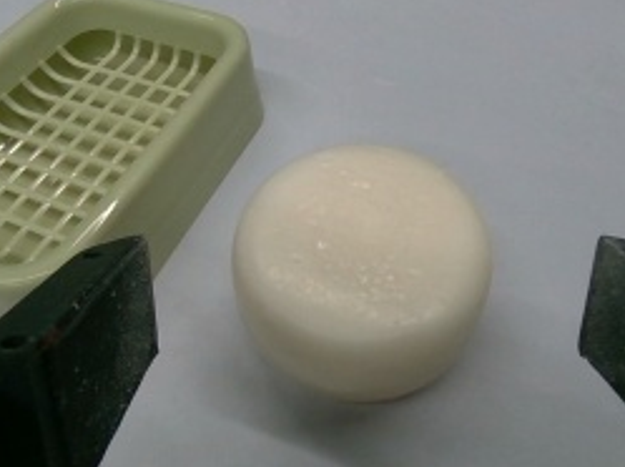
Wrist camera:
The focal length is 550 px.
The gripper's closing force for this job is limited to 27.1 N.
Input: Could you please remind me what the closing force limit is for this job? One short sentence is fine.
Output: The closing force limit is 27.1 N.
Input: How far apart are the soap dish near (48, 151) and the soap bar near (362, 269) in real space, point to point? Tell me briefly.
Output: Roughly 11.9 centimeters in a straight line.
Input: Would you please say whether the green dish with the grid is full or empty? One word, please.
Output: Empty
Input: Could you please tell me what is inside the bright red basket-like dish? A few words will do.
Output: The dish is light green, not red.
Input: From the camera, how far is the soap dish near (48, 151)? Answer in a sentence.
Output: It's about 18.0 centimeters away.
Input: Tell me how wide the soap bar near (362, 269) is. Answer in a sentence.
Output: My estimate is 6.1 centimeters.
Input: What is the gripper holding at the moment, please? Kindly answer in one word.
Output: Nothing
